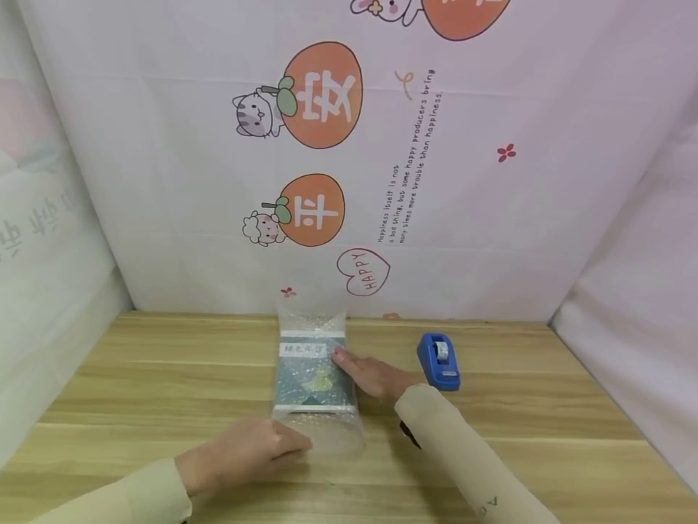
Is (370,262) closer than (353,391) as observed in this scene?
No

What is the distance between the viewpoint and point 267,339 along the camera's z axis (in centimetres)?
72.7

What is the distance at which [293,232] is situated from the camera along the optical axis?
26.18 inches

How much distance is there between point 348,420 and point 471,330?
41.2cm

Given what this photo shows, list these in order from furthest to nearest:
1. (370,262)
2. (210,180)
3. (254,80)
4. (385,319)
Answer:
(385,319)
(370,262)
(210,180)
(254,80)

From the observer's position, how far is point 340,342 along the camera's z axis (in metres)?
0.73

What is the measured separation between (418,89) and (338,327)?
1.687ft

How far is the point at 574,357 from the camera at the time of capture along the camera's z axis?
2.586ft

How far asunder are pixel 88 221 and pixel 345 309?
56.7 centimetres

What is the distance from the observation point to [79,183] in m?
0.58

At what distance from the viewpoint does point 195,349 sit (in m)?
0.67

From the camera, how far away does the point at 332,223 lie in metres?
0.66

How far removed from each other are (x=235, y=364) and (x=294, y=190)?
38.7 cm

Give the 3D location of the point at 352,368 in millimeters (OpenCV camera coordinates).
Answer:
(6, 197, 580)

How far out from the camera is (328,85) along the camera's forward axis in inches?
20.39

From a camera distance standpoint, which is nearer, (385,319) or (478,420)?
(478,420)

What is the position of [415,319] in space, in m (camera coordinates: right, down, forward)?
(0.156, 0.154, 0.853)

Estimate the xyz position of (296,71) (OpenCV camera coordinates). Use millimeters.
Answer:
(-78, -312, 504)

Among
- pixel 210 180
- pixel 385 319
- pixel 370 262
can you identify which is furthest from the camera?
pixel 385 319

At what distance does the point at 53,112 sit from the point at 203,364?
1.787 ft

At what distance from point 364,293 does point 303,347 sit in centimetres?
18.5

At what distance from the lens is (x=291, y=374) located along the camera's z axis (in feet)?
2.11

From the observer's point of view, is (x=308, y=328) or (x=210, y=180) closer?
(x=210, y=180)
